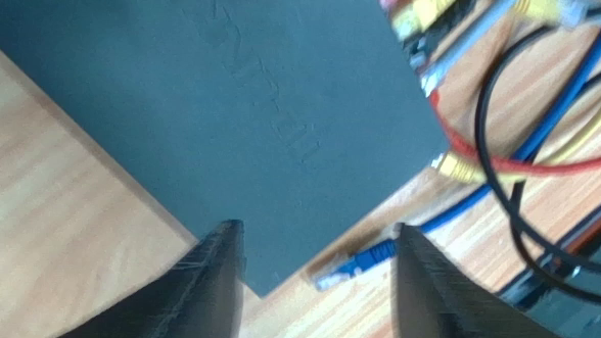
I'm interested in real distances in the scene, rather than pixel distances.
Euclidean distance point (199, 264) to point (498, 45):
225 mm.
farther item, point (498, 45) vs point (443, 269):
Point (498, 45).
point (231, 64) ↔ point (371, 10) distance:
51 mm.
